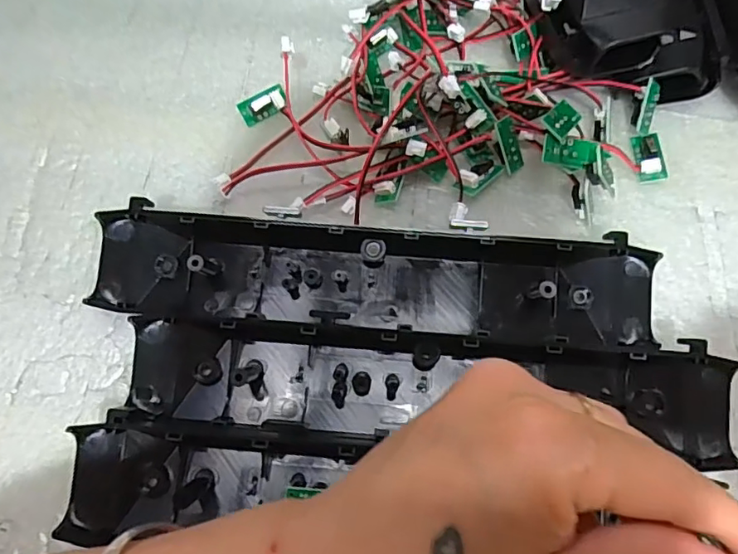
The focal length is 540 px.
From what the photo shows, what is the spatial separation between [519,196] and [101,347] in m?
0.233

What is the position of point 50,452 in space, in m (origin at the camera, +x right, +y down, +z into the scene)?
(-0.148, 0.082, 0.252)

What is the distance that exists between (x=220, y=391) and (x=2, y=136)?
7.84 inches

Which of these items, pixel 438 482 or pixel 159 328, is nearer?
pixel 438 482

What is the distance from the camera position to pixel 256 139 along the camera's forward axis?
0.313m

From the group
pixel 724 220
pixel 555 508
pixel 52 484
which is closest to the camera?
pixel 555 508

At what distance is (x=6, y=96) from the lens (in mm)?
316

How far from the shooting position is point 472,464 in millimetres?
128

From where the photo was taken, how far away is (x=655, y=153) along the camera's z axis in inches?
11.61

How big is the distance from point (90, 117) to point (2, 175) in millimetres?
58

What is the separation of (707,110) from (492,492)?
29.9cm

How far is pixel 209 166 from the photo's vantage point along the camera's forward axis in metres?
0.307

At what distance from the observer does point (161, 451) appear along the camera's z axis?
0.803 ft

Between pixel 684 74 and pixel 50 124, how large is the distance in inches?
14.23

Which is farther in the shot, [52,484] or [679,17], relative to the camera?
[679,17]

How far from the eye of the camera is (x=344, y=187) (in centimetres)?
29.1

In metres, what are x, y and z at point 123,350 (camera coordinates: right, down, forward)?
(-0.122, 0.036, 0.270)

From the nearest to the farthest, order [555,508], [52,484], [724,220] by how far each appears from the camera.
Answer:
[555,508]
[52,484]
[724,220]

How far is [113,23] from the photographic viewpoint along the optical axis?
34.3 cm

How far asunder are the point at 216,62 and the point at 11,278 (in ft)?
0.556

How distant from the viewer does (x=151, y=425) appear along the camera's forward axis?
0.816 ft

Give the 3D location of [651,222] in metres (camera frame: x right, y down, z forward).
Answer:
(0.153, -0.029, 0.293)

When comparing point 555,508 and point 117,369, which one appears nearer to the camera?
point 555,508
